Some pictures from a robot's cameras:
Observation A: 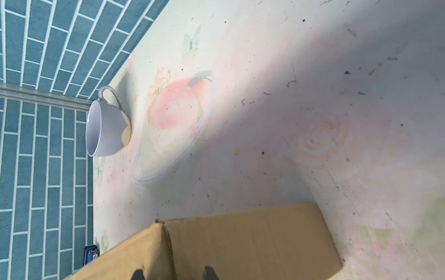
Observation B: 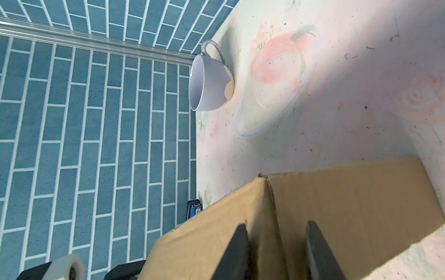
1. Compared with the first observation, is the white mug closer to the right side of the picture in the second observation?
Yes
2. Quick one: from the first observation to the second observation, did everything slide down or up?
Up
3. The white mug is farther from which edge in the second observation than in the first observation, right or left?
Left
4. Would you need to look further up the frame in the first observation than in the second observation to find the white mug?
No
